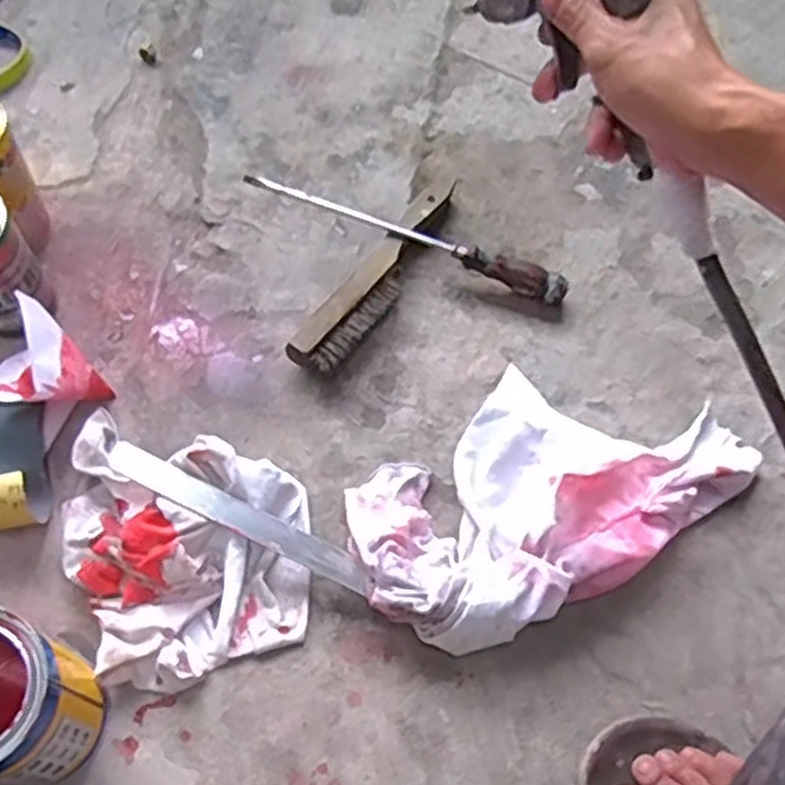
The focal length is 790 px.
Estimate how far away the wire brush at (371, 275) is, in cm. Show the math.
Opposite edges: (457, 181), (291, 361)
Physical span across the view ≈ 22.9 cm
Span in the image = √((457 − 291)² + (361 − 181)²) = 245 px
Distance = focal length × physical span ÷ span in the image = 790 × 22.9 ÷ 245 = 73.8 cm
